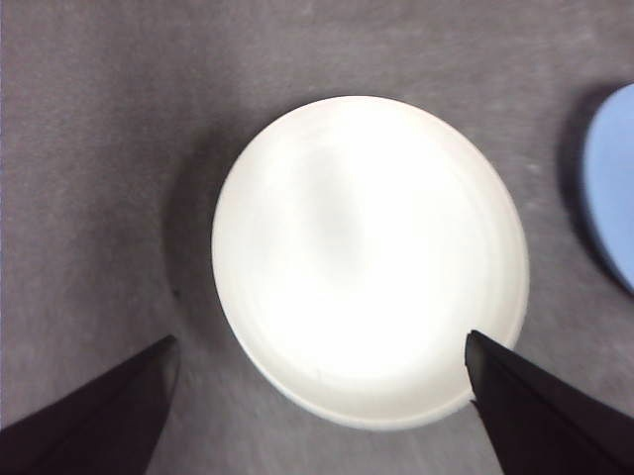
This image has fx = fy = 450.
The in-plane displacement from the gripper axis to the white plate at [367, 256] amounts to 2.7 cm to the right and 4.5 cm down.
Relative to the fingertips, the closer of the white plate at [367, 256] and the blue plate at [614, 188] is the white plate.
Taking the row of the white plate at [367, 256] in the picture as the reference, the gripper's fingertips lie below it.
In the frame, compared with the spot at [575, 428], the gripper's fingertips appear higher.
